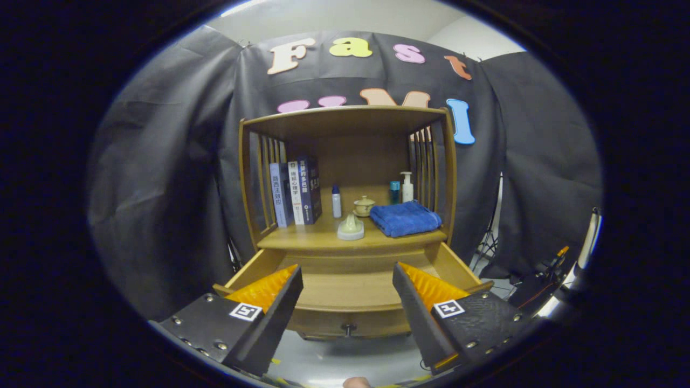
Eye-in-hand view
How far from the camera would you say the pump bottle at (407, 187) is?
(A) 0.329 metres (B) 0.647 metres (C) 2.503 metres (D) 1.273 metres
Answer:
B
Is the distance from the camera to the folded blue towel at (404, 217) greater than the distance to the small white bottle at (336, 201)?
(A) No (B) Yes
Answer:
A
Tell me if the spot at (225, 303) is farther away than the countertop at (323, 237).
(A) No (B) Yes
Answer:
A
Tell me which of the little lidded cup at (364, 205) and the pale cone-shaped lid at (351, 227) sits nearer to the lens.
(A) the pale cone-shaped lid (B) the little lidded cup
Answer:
A
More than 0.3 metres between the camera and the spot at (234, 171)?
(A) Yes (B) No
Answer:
A
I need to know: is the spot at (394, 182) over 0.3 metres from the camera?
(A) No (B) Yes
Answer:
B
